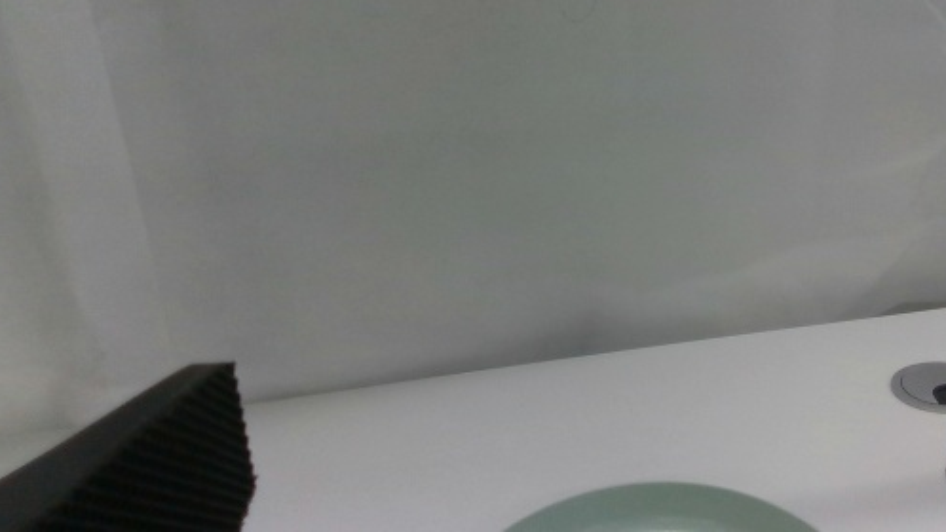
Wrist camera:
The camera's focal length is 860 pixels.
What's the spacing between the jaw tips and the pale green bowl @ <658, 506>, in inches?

13.0 inches

